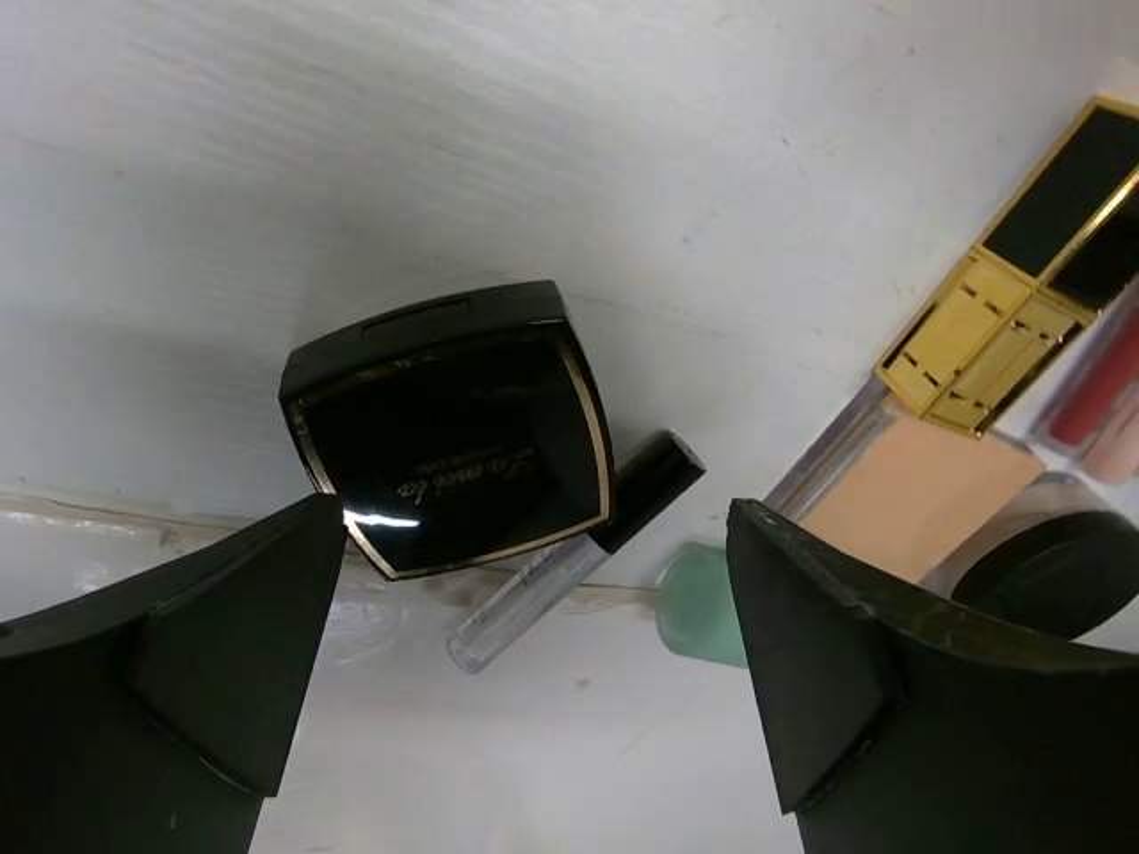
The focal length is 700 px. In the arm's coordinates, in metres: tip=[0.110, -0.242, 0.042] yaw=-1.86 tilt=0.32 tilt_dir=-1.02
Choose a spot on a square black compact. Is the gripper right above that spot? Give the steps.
Square black compact: at (454, 436)
Spot straight below the gripper: (520, 473)
Gap right in the picture ~ -0.014 m
Gap up in the picture ~ 0.012 m
Picture right, in the arm's axes = (cos(yaw), sin(yaw)) = (cos(-1.86), sin(-1.86)) = (-0.285, -0.958)
Picture up, in the arm's axes = (-sin(yaw), cos(yaw)) = (0.958, -0.285)
Move = gap right * picture right + gap up * picture up = -0.014 * (-0.285, -0.958) + 0.012 * (0.958, -0.285) = (0.015, 0.010) m
Goal = tip + move = (0.110, -0.242) + (0.015, 0.010) = (0.125, -0.232) m
Distance to move = sqrt(0.015**2 + 0.010**2) = 0.018 m
Lined up (within 0.02 m)? 0.018 < 0.02, so yes
